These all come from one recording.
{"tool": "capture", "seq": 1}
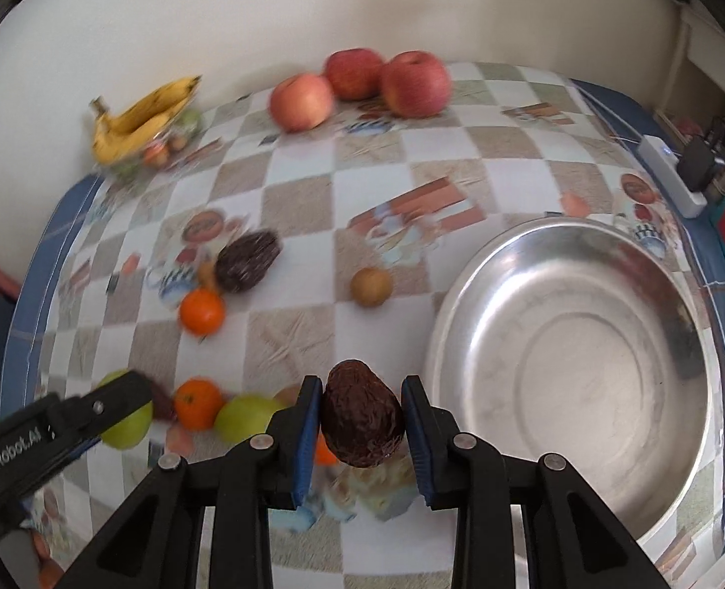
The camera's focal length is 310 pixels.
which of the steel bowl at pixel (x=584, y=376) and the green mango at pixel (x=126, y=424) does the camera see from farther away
The steel bowl.
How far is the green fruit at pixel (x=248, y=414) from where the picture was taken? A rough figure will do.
149 mm.
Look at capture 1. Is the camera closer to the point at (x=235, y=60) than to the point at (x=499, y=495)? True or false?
False.
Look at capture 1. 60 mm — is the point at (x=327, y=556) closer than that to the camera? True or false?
False.
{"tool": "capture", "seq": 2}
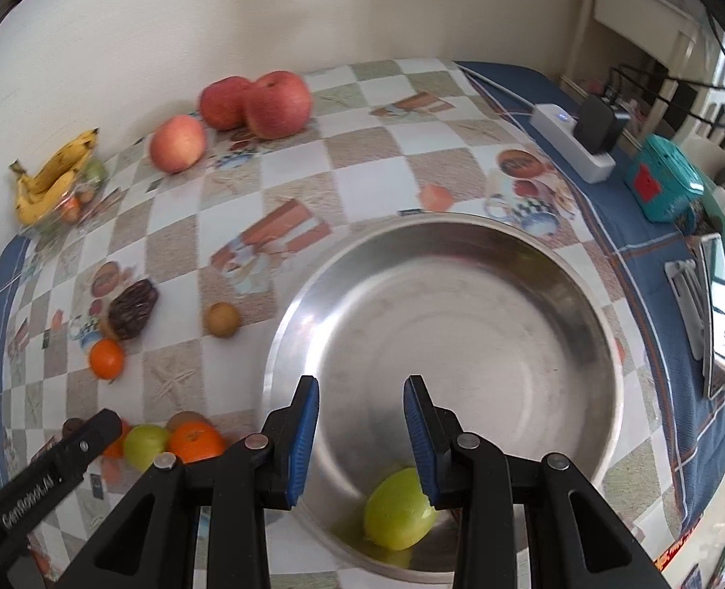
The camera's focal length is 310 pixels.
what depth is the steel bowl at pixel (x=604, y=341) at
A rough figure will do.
154 mm.
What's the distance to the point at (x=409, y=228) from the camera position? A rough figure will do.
197 mm.
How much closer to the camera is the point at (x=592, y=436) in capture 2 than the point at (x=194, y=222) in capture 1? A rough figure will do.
124 mm.
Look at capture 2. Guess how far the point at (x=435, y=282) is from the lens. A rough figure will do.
210 mm.
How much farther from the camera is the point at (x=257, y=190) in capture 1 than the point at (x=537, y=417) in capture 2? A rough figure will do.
94 mm.
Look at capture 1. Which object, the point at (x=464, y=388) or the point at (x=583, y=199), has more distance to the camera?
The point at (x=583, y=199).
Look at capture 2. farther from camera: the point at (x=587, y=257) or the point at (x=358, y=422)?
The point at (x=587, y=257).
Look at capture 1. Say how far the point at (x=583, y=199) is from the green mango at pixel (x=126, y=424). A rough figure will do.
359 mm.
